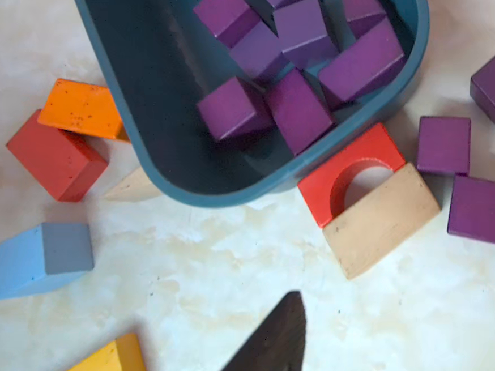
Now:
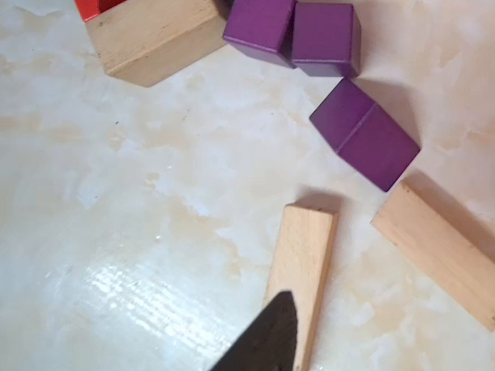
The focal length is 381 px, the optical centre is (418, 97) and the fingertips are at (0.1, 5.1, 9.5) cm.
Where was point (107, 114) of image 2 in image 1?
[329, 302]
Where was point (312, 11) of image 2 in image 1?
out of view
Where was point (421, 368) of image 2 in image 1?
out of view
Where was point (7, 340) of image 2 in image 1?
out of view
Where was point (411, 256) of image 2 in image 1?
out of view
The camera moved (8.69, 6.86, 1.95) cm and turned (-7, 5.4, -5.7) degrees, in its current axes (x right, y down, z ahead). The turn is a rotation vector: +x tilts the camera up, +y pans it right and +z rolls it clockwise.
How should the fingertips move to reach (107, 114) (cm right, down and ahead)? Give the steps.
Match in image 1: (329, 302)
Lens distortion: small
With the camera's turn undone = (329, 302) rotated by (7, -5.4, 5.7) degrees = (279, 239)
Parallax in x = 279 - 107 = 172 px
Pixels from centre = 279 - 418 = -139 px
Depth = (focal length * move right - pixels from centre * move ahead) / parallax = (381 * 8.69 - (-139) * 1.95) / 172 = (3310.89 - (-271.05)) / 172 = 3581.94 / 172 = 20.8 cm
Right of the camera = (x - centre x) * depth / focal length = (107 - 418) * 20.8 / 381 = -17.0 cm
Down from the camera = (y - centre y) * depth / focal length = (114 - 97) * 20.8 / 381 = 0.9 cm
From the fingertips = (right, down, depth) - fingertips = (-17.0, 0.9, 20.8) - (0.1, 5.1, 9.5) = (-17.1, -4.2, 11.3) cm
Is that point where the fingertips would close? no
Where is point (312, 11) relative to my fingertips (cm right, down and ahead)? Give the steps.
Match in image 1: out of view, so can't triangulate
Depth: about 19.0 cm
Right of the camera: about -5.3 cm
Down from the camera: about -4.0 cm
From the fingertips = (right, down, depth) - fingertips = (-5.3, -4.0, 19.0) - (0.1, 5.1, 9.5) = (-5.4, -9.1, 9.5) cm
Is that point where the fingertips would close? no
